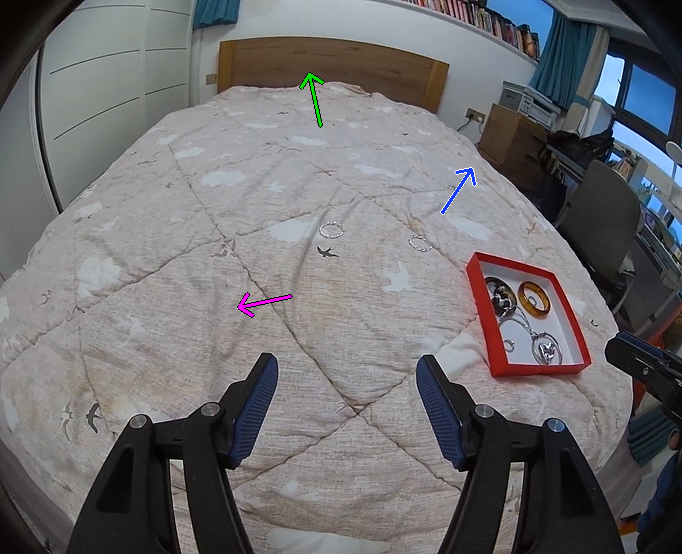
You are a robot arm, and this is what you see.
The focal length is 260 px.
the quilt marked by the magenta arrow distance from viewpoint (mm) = 292
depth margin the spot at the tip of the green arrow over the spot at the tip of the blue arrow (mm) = 448
